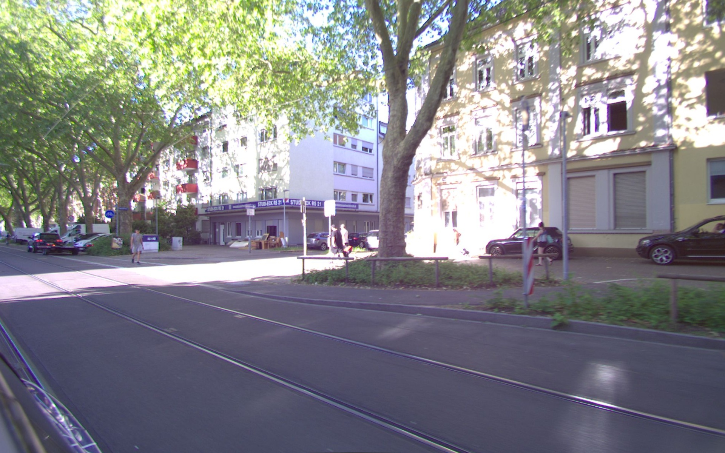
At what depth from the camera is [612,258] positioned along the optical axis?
16975mm

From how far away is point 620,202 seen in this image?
1715 centimetres

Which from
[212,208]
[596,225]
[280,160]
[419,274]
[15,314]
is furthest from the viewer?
[212,208]

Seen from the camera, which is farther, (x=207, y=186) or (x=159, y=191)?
(x=159, y=191)

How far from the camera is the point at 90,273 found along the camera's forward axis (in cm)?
1468

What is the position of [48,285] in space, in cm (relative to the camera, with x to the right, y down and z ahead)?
(-947, 179, 1158)

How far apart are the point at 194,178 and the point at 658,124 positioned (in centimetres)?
4390

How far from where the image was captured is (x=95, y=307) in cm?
781

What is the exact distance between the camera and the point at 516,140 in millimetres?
20164

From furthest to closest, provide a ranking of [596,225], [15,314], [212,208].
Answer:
[212,208] → [596,225] → [15,314]

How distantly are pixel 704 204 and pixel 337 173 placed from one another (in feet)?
93.2

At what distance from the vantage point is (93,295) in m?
9.26

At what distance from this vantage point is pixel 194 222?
42265 millimetres

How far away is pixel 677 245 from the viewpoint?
1353 cm

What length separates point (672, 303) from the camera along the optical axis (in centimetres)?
590

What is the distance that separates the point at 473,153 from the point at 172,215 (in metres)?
34.8

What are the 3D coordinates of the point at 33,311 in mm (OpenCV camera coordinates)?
(-6339, 1645, 7394)

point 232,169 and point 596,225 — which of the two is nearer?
point 596,225

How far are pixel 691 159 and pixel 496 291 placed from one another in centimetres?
1283

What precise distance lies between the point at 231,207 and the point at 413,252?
28102 mm

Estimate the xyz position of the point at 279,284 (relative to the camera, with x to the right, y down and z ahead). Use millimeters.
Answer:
(-2434, 1836, 11920)

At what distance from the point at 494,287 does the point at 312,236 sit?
2345 cm

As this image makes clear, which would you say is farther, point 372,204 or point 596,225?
point 372,204
